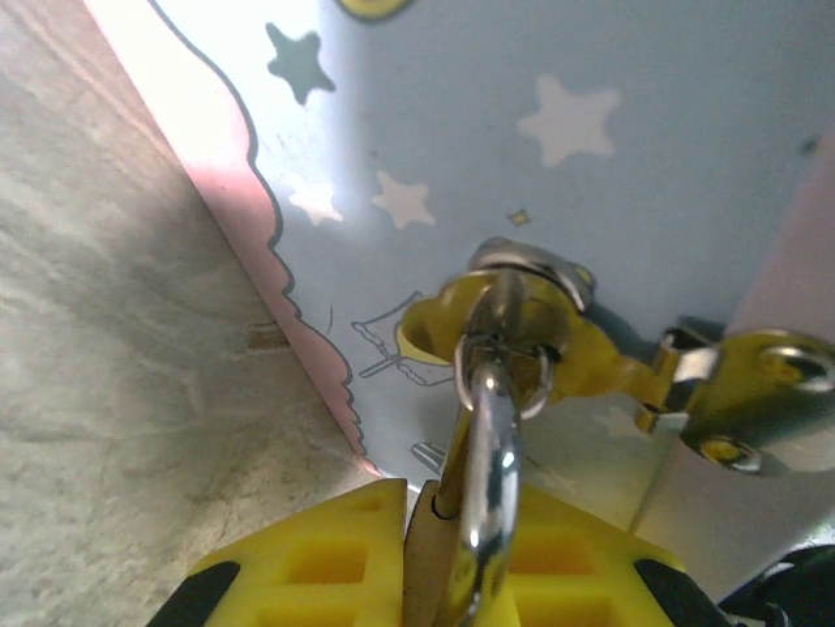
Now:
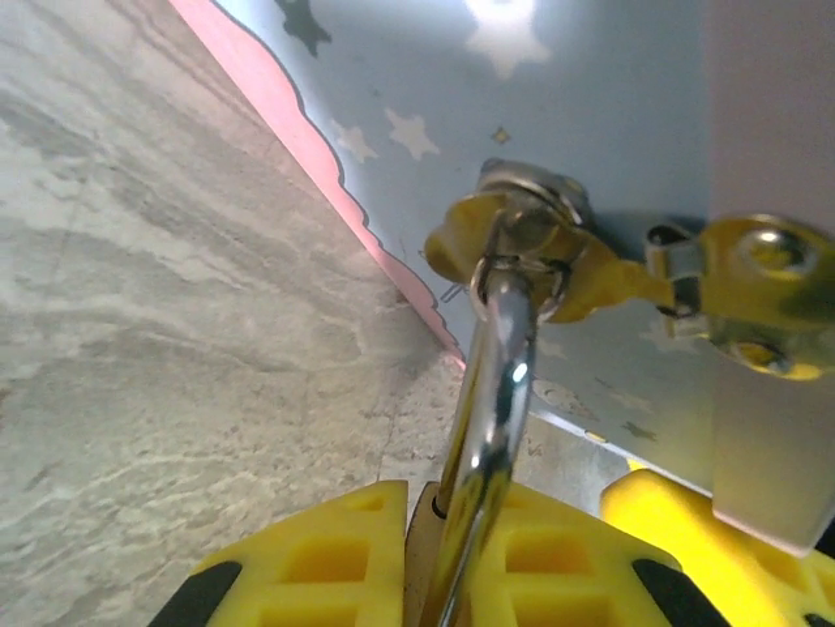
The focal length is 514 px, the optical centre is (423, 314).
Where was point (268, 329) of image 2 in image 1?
[46, 375]
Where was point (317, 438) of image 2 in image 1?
[116, 539]
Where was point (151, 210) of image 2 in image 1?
out of view
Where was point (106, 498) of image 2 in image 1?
out of view
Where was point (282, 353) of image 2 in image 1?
[68, 412]
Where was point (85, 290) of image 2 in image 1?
out of view
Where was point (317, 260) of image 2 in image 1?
[140, 279]
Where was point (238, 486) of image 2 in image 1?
out of view
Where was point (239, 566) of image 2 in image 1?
on the gripper
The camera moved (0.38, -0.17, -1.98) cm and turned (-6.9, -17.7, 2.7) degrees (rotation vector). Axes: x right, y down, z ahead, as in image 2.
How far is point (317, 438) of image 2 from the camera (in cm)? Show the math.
In image 1: (116, 539)
Lens distortion: small
With the camera's turn undone = (116, 539) rotated by (6.9, 17.7, -2.7) degrees = (318, 456)
Disparity in y = 456 - 438 = 18 px
Pixels from centre = 456 - 314 = 142 px
Depth = (focal length * move down - pixels from centre * move ahead) / disparity = (514 * (-0.17) - 142 * (-1.98)) / 18 = (-87.38 - (-281.16)) / 18 = 193.78 / 18 = 10.8 cm
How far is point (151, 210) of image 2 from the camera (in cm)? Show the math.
In image 1: out of view, so can't triangulate
Estimated depth: about 6.5 cm
